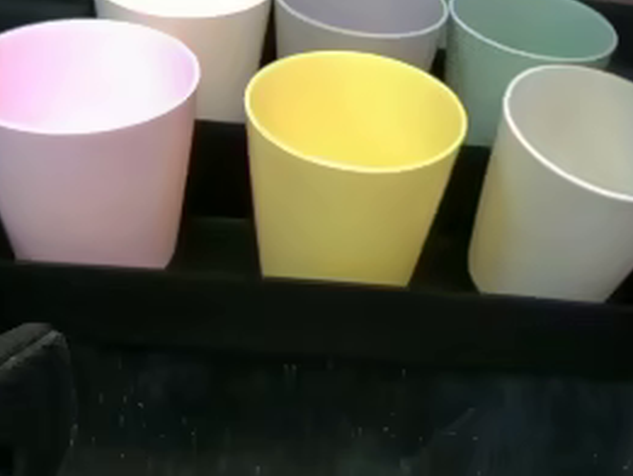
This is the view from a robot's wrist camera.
Operator: Can you tell how far the yellow cup at (357, 122) is from the camera?
Robot: 299 mm
Operator: In the real world, how wide is the yellow cup at (357, 122)?
Robot: 63 mm
Operator: distance camera the white cup at (578, 210)
Robot: 254 mm
Operator: What's the camera depth reading for the black tray?
Robot: 260 mm
Operator: how far between the black tray at (202, 304) and the yellow cup at (357, 122)
Robot: 88 mm
